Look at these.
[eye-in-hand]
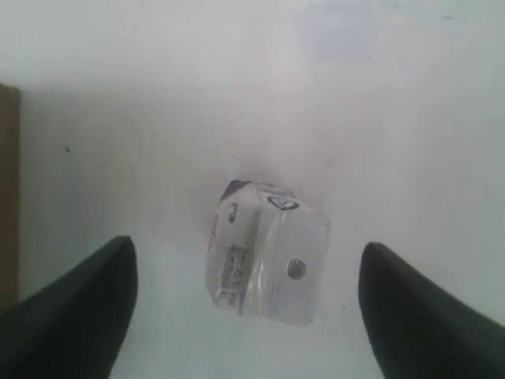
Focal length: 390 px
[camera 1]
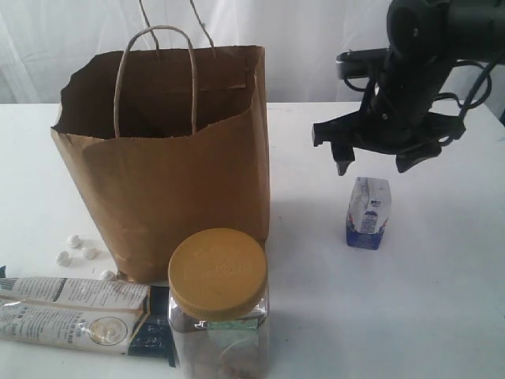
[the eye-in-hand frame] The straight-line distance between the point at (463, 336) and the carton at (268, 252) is 8.3 cm.
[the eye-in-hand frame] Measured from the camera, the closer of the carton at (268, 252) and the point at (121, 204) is the carton at (268, 252).
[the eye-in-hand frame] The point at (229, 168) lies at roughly 26.0 cm from the camera.
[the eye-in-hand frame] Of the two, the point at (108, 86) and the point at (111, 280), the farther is the point at (108, 86).
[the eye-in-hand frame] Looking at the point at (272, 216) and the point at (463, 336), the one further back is the point at (272, 216).
